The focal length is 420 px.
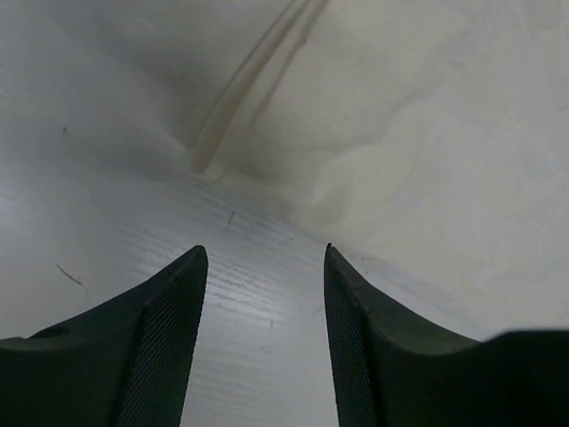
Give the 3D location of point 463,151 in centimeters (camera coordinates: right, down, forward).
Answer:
(9.7, -3.4, 22.8)

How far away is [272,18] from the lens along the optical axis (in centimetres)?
15.6

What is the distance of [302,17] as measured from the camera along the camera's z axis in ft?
0.528

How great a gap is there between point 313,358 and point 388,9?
0.622 feet

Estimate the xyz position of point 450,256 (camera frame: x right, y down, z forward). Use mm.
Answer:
(103, 27, 263)

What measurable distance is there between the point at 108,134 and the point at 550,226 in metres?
0.291

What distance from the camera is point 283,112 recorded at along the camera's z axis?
175mm

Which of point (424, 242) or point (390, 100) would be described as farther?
point (424, 242)

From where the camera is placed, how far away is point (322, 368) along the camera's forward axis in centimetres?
25.8

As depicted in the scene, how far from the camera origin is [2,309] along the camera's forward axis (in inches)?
6.32

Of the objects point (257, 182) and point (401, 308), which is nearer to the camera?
point (401, 308)

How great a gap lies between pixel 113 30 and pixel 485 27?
16.7 centimetres

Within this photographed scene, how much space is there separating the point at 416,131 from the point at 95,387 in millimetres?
186

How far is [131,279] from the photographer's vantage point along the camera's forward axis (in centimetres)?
17.9

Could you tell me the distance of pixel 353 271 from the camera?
0.386 ft

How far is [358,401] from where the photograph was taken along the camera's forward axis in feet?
0.272
